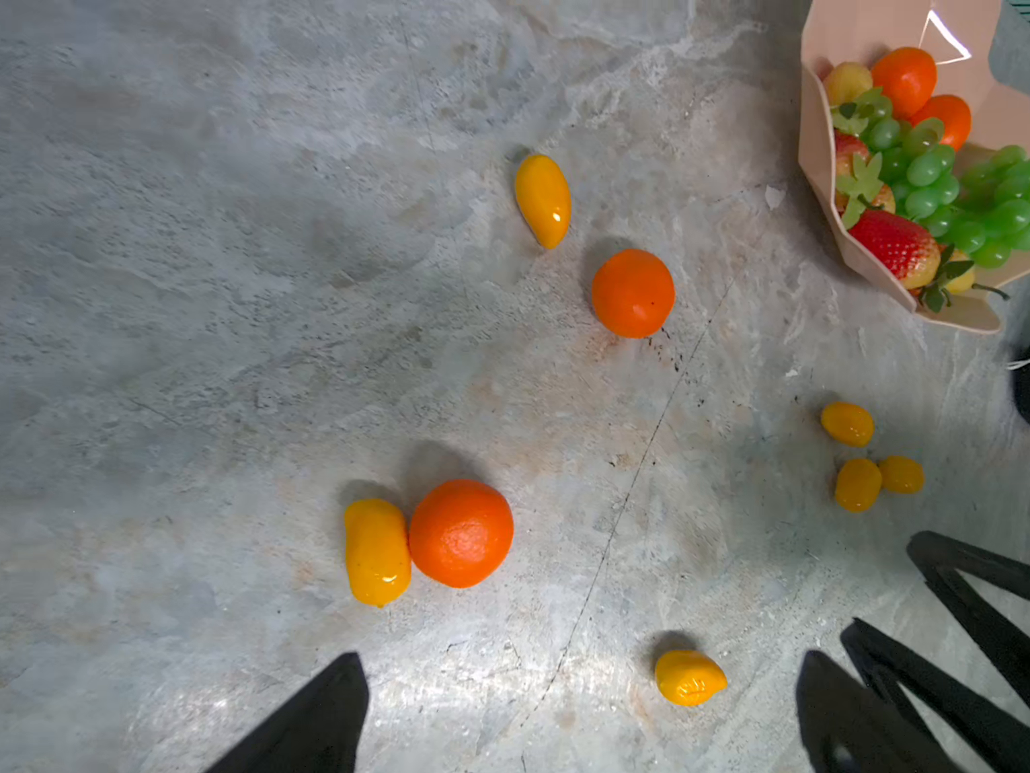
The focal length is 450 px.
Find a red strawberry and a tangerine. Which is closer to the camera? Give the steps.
Red strawberry: at (899, 242), depth ≈ 26.6 cm
Tangerine: at (460, 528), depth ≈ 17.9 cm
Comparison: 17.9 < 26.6
Closer to the camera: tangerine
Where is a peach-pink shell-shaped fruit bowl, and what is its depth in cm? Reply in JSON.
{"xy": [850, 29], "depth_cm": 31.0}
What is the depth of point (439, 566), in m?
0.178
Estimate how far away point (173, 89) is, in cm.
17.1
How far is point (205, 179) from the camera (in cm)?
17.4
